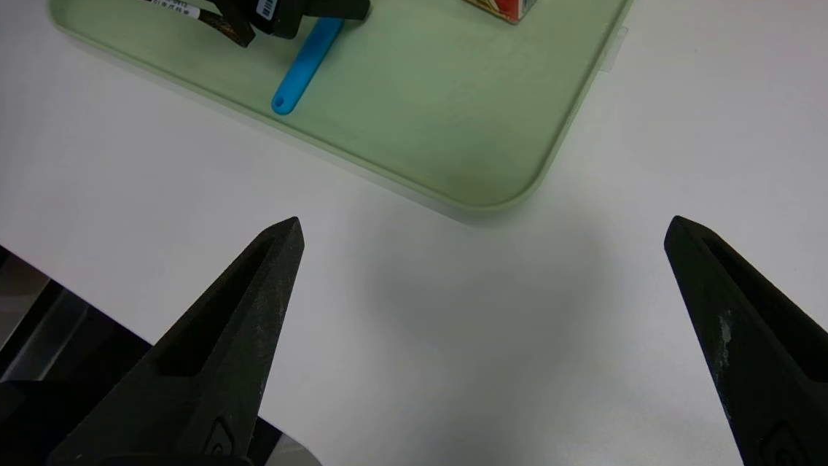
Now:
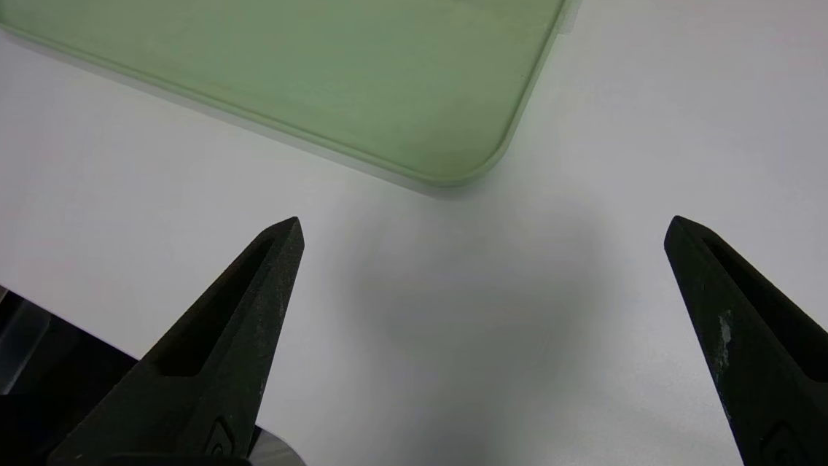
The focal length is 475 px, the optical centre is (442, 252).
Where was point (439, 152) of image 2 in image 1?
[474, 180]
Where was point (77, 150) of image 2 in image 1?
[128, 154]
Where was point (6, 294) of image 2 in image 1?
[49, 283]
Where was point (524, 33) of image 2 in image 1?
[565, 68]
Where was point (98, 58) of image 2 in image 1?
[151, 67]
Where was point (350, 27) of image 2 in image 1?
[394, 51]
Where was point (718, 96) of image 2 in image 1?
[754, 143]
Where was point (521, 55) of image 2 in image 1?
[560, 90]
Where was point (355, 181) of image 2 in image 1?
[391, 203]
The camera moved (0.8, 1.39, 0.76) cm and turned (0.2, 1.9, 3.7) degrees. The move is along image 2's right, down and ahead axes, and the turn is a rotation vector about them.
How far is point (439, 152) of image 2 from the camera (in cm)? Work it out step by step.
Same point in image 1: (474, 180)
Lens distortion: small
With the camera's turn undone = (474, 180) rotated by (-0.2, -1.9, -3.7) degrees = (454, 180)
Shift in y = 180 - 152 = 28 px
Pixels from centre = 180 - 252 = -72 px
Depth = (focal length × move down - pixels from centre × move ahead) / shift = (475 × 1.39 - (-72) × 0.76) / 28 = (660.25 - (-54.72)) / 28 = 714.97 / 28 = 25.5 cm
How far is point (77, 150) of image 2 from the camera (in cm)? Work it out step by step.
Same point in image 1: (128, 154)
Lens distortion: small
With the camera's turn undone = (128, 154) rotated by (-0.2, -1.9, -3.7) degrees = (99, 175)
Shift in y = 175 - 150 = 25 px
Pixels from centre = 175 - 252 = -77 px
Depth = (focal length × move down - pixels from centre × move ahead) / shift = (475 × 1.39 - (-77) × 0.76) / 25 = (660.25 - (-58.52)) / 25 = 718.77 / 25 = 28.8 cm
